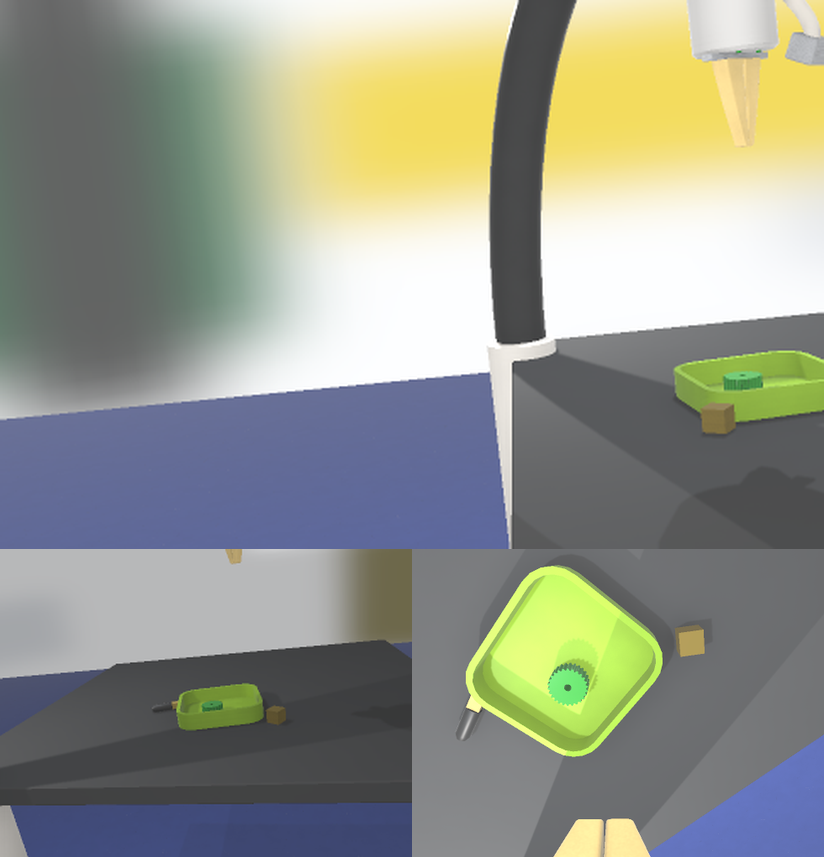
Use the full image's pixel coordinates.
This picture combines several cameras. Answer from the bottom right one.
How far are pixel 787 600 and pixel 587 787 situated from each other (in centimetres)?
28.9

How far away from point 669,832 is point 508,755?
0.717 feet

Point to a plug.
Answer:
[468, 720]

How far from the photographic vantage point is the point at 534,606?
1.013 feet

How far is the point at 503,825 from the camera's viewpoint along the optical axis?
418 millimetres

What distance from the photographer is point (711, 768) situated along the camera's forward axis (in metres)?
0.386

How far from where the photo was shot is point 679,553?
11.52 inches

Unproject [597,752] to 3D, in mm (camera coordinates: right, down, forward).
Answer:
(-23, 55, 376)

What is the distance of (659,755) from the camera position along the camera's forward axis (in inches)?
14.90

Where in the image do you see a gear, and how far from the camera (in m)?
[570, 677], 0.317 m

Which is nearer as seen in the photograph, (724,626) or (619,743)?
(724,626)

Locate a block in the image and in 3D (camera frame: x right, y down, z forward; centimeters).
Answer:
[690, 640], at (6.5, -5.6, 30.2)

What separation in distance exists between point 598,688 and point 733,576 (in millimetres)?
165

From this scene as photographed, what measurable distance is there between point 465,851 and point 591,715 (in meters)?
0.252

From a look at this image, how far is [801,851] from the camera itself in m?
1.676

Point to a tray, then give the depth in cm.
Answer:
(555, 639), 32.1 cm

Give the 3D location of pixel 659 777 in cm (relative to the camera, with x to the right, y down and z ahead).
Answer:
(4.8, 8.7, 39.1)

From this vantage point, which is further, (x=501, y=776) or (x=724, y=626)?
(x=501, y=776)

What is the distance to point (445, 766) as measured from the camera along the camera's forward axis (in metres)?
0.383

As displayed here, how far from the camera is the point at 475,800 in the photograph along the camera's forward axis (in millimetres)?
403
